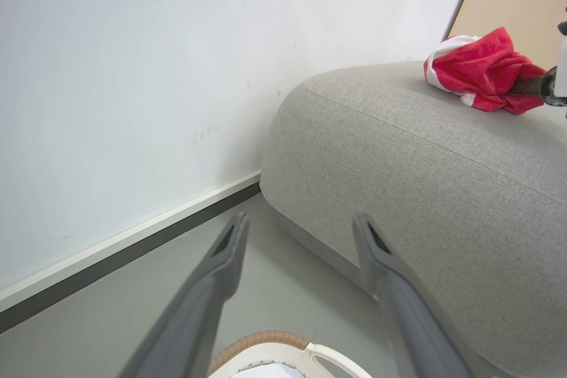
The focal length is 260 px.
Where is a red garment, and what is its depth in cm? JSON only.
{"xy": [476, 70], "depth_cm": 31.6}
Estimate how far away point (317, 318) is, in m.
0.447
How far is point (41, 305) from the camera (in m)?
0.360
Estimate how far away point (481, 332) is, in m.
0.316
